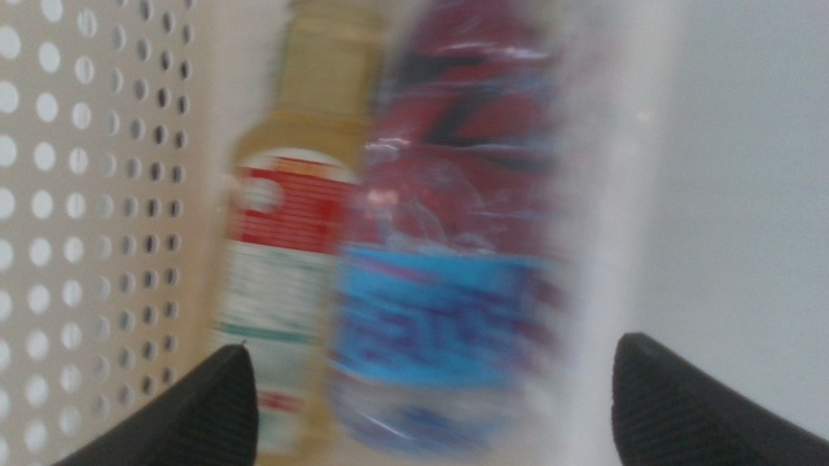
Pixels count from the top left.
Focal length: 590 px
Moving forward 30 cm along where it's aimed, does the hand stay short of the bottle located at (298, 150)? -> no
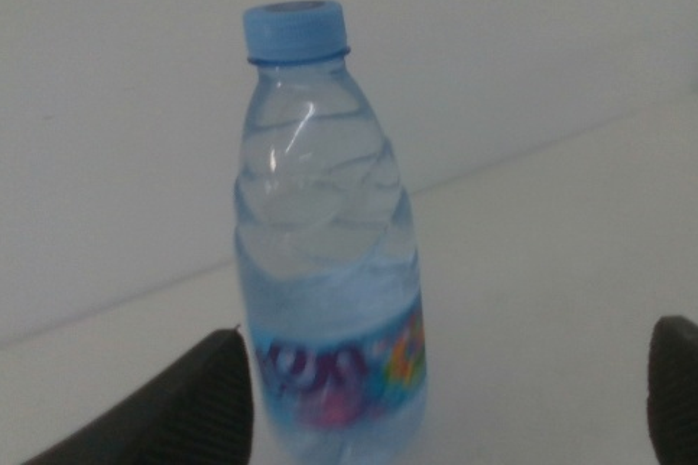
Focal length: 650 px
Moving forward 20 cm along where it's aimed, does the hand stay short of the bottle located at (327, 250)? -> no
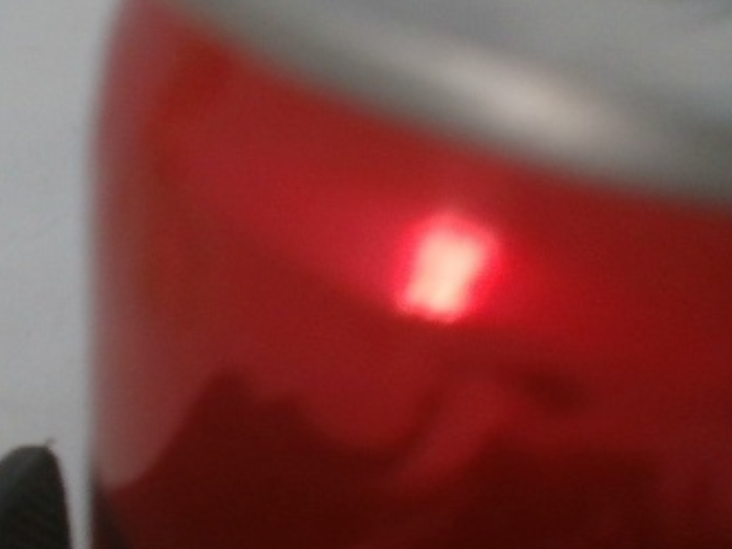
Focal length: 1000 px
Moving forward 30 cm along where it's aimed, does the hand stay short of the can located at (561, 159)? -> no
